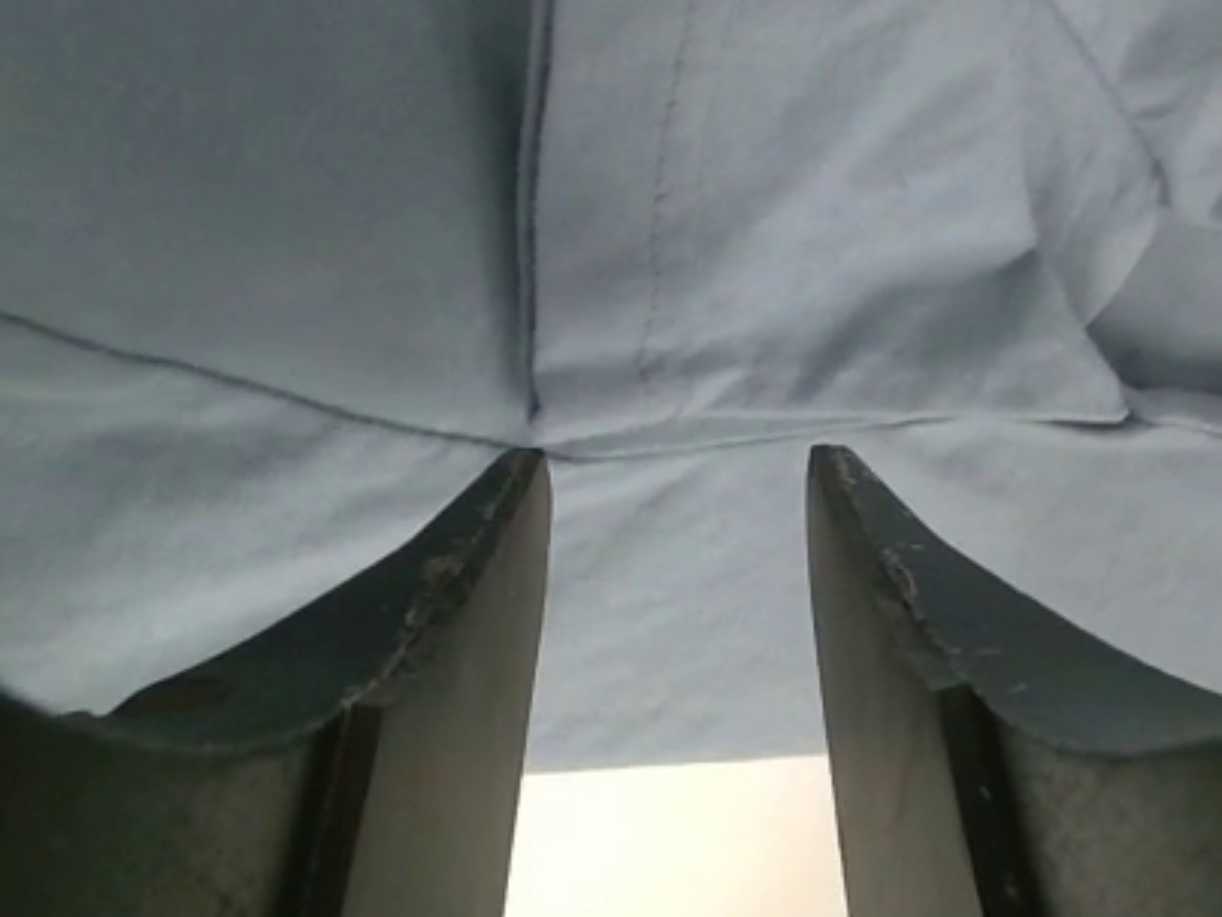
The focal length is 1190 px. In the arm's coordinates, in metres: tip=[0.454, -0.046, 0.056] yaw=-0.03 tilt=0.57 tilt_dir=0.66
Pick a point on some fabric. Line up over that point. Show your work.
Fabric: pixel (325, 52)
Going straight down, the gripper lands at: (565, 342)
Error right in the picture ≈ -0.028 m
Error up in the picture ≈ 0.049 m
Picture right, in the arm's axes = (cos(yaw), sin(yaw)) = (cos(-0.03), sin(-0.03)) = (1.000, -0.030)
Picture up, in the arm's axes = (-sin(yaw), cos(yaw)) = (0.030, 1.000)
Move = error right × picture right + error up × picture up = -0.028 × (1.000, -0.030) + 0.049 × (0.030, 1.000) = (-0.027, 0.050) m
Target = tip + move = (0.454, -0.046) + (-0.027, 0.050) = (0.427, 0.004) m
Length of the move = √((-0.027)² + 0.050²) = 0.057 m
Lined up to begin with (within 0.02 m)? 0.057 ≥ 0.02, so no
